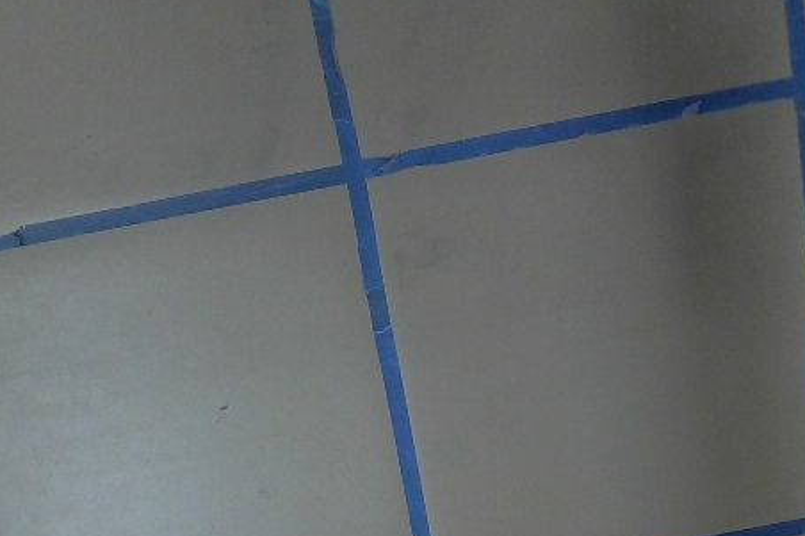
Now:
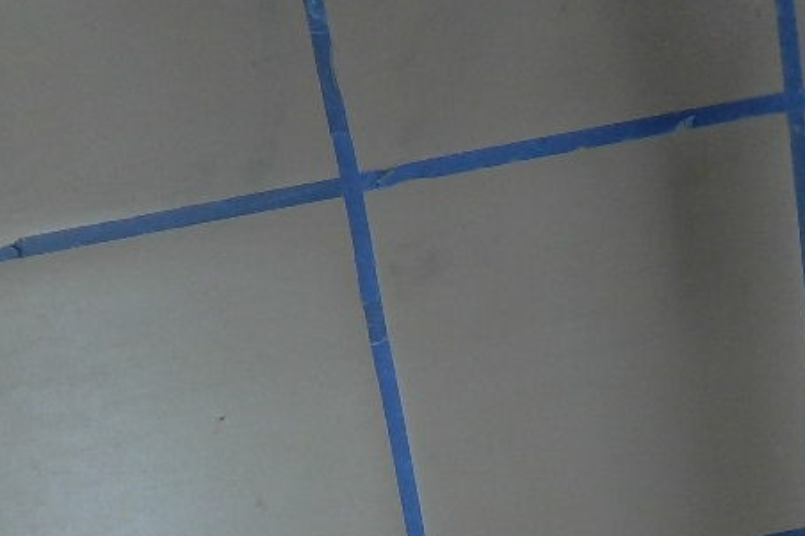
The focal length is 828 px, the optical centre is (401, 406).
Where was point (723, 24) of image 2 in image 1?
[730, 8]
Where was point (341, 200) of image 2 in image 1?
[343, 187]
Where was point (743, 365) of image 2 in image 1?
[749, 354]
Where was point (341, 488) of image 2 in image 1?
[343, 478]
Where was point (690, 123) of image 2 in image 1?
[696, 109]
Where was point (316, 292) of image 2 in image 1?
[318, 281]
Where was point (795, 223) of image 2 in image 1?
[802, 210]
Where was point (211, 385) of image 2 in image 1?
[213, 374]
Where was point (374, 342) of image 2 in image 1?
[378, 331]
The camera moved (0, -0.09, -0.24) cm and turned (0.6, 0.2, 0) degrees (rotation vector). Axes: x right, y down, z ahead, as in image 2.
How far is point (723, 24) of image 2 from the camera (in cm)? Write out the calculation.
Match in image 1: (730, 8)
Lens distortion: small
With the camera's turn undone = (730, 8) rotated by (-0.6, -0.2, 0) degrees = (725, 19)
Disparity in y = 19 − 24 = -5 px, too small to triangulate
Estimated depth ≈ 42.7 cm
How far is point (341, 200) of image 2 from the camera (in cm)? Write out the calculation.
Match in image 1: (343, 187)
Lens distortion: small
With the camera's turn undone = (343, 187) rotated by (-0.6, -0.2, 0) degrees = (340, 196)
Disparity in y = 196 − 200 = -4 px, too small to triangulate
Estimated depth ≈ 43.8 cm
